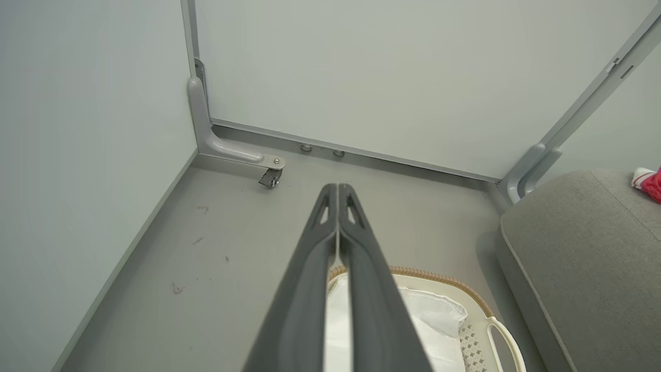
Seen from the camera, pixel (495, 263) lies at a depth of 66.4 cm.
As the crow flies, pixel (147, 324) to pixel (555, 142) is 108.5 cm.
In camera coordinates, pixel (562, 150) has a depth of 74.4 cm.
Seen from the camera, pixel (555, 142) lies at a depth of 72.4 cm.
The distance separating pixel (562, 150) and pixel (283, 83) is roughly 84.9 cm.
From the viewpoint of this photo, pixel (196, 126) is 55.2 cm away.
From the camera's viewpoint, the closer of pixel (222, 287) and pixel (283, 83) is pixel (222, 287).
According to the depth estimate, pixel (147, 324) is 40.3 cm from the camera.
